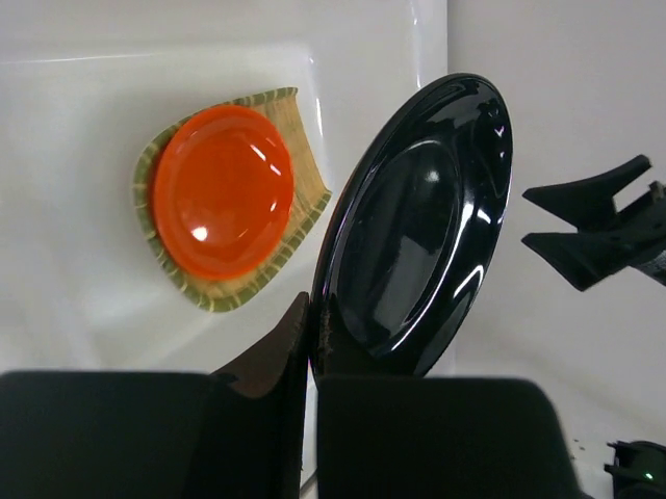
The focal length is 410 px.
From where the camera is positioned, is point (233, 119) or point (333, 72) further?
point (333, 72)

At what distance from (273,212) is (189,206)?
93 millimetres

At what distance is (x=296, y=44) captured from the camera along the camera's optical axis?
1.432 ft

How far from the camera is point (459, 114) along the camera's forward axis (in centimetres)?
17.1

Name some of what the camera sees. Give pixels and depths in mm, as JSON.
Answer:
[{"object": "tray", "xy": [301, 197], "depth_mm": 437}, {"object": "orange plate", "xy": [220, 190], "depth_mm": 350}, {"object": "black plate", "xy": [416, 228], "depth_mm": 190}]

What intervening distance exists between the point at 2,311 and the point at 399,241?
0.851 feet

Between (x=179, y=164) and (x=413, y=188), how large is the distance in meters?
0.204

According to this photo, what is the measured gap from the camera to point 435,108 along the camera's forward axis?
15.4 cm

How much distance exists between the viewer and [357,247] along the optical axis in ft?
0.538

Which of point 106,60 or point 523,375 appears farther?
point 523,375

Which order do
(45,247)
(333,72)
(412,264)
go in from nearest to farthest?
1. (412,264)
2. (45,247)
3. (333,72)

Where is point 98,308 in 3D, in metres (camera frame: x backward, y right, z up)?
(-0.309, -0.179, -0.042)

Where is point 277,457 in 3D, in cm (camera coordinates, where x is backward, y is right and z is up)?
(-6.1, -0.8, -3.1)

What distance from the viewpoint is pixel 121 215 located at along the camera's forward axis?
1.032 ft

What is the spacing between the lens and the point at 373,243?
0.172m

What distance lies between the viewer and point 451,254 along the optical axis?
214 millimetres

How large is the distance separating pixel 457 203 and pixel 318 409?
0.187 meters

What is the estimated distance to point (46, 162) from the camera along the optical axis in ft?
0.886
